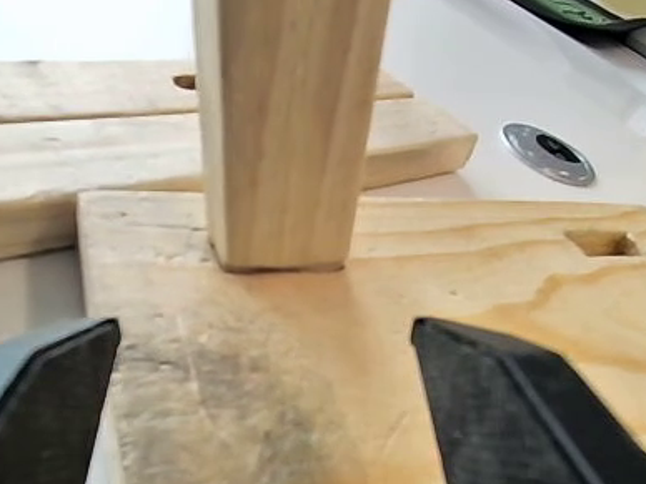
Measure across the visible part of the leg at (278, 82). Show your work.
Actual size: about 3.8 cm
Edge pixels: (197, 82), (377, 82)
Apparent size = 377 - 197 = 180 px
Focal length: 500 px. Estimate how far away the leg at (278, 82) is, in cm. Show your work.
Distance = focal length * actual size / apparent size = 500 * 3.8 / 180 = 10.6 cm
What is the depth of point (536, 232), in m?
0.180
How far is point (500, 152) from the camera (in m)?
0.281
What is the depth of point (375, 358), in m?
0.120
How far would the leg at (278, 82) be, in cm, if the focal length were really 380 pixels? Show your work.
Distance = focal length * actual size / apparent size = 380 * 3.8 / 180 = 8.0 cm
